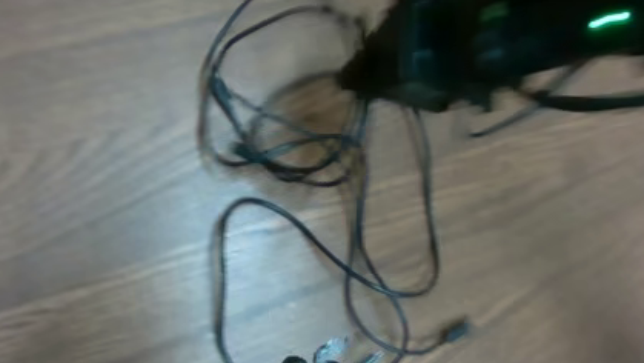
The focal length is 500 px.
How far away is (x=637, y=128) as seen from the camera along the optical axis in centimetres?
63.9

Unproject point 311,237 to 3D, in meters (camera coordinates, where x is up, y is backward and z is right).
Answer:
(-0.055, -0.487, -0.010)

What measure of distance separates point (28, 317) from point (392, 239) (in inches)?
13.28

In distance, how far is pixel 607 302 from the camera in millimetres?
575

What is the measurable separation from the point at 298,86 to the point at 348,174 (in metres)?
0.102

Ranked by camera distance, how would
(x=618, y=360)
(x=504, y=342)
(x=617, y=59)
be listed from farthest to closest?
(x=617, y=59) → (x=618, y=360) → (x=504, y=342)

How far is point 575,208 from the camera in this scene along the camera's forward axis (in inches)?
23.08

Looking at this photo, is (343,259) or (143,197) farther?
(343,259)

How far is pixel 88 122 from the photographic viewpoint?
0.449m

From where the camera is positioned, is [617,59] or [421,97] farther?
[617,59]

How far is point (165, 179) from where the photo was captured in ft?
1.503

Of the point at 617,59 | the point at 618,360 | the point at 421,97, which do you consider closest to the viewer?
the point at 421,97

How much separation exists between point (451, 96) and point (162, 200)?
0.900 feet

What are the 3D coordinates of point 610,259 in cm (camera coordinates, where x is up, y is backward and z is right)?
(-9.2, -58.8, 34.3)

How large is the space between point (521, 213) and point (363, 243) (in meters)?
0.196

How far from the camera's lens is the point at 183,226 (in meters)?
0.454

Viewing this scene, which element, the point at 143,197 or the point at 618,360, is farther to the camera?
the point at 618,360

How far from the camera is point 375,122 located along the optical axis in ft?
1.745

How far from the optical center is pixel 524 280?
54.8 cm

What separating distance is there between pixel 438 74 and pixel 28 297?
36.7cm

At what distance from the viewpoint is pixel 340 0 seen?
1.798ft

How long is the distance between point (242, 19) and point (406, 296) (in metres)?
0.325

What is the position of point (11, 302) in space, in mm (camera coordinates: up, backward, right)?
(-99, -402, -256)
